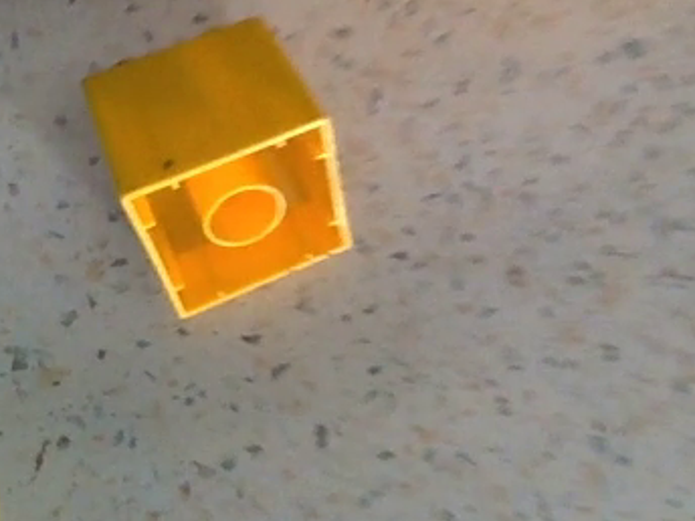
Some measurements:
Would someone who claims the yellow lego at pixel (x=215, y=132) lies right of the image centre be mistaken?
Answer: yes
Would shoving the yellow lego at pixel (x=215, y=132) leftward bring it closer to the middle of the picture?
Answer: no
